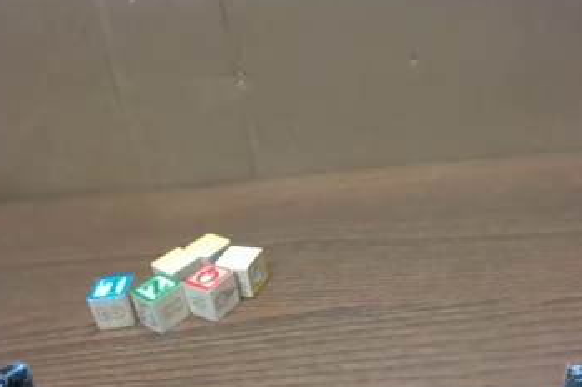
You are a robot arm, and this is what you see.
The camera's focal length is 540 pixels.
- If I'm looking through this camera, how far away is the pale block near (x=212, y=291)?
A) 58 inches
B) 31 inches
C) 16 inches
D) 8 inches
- C)
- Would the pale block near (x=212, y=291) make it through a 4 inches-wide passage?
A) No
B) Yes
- B)
